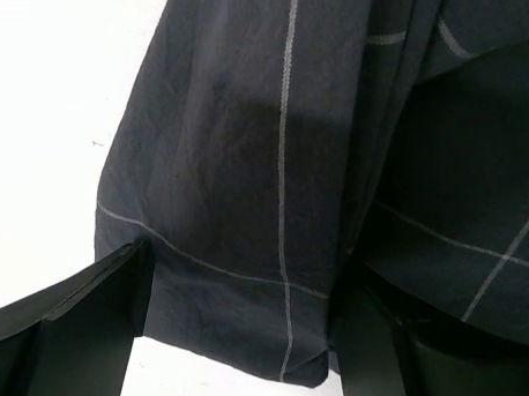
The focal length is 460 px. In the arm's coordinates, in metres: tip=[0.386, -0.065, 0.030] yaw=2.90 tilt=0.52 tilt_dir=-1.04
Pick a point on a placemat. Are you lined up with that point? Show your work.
Placemat: pixel (265, 99)
Where the gripper would land: (233, 256)
Error right in the image ~ 0.018 m
Error up in the image ~ 0.060 m
Image right, in the arm's axes = (cos(yaw), sin(yaw)) = (cos(2.90), sin(2.90)) = (-0.971, 0.239)
Image up, in the arm's axes = (-sin(yaw), cos(yaw)) = (-0.239, -0.971)
Move = error right * image right + error up * image up = 0.018 * (-0.971, 0.239) + 0.060 * (-0.239, -0.971) = (-0.032, -0.054) m
Target = tip + move = (0.386, -0.065) + (-0.032, -0.054) = (0.354, -0.119) m
Distance to move = sqrt((-0.032)**2 + (-0.054)**2) = 0.063 m
Lined up (within 0.02 m)? 0.063 >= 0.02, so no
